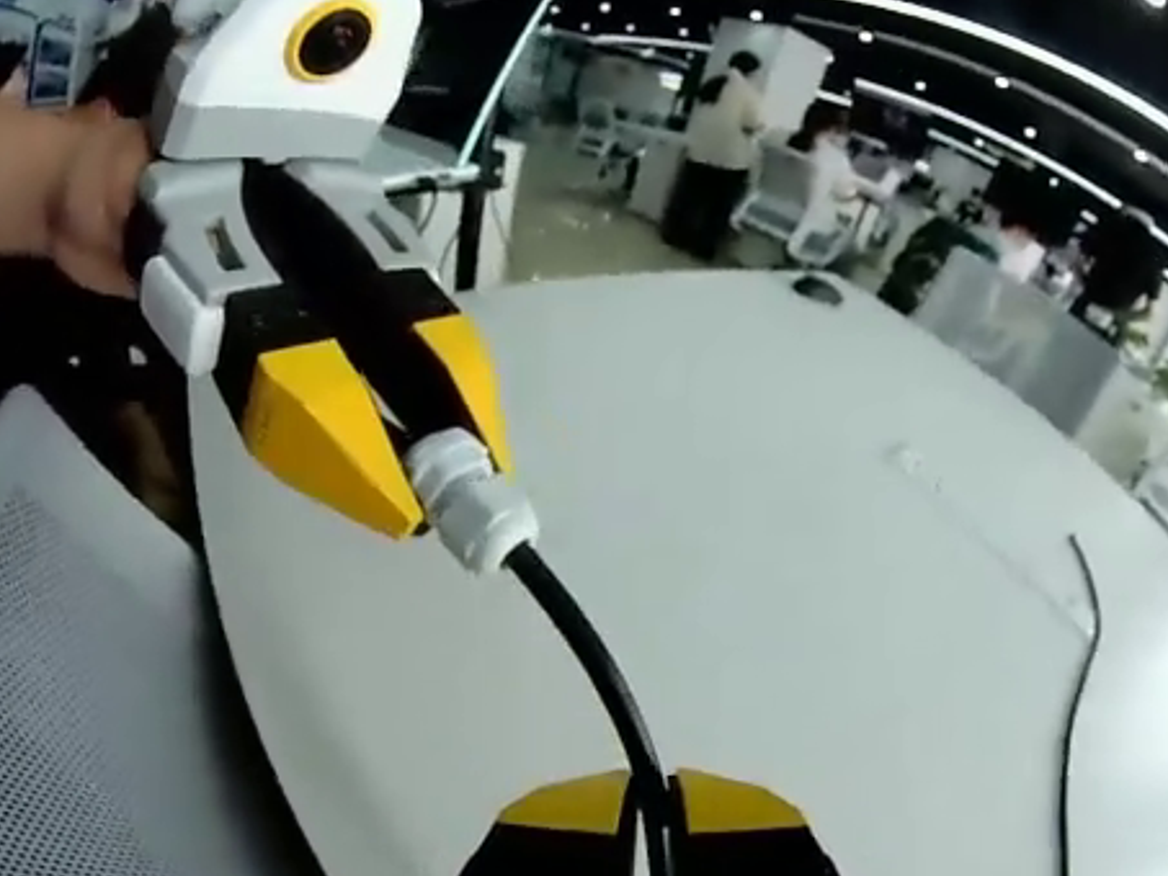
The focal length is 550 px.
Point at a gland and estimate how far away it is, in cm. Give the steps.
Position in the image: (455, 488)
Edge pixels: (433, 530), (498, 472)
Size in the image = √((498 - 433)² + (530 - 472)²) = 87 px
True size ≈ 1.8 cm
Depth = focal length × true size / size in the image = 550 × 1.8 / 87 = 11.4 cm
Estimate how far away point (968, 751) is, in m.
0.280
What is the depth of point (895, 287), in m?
2.317
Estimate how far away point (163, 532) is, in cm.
24.8
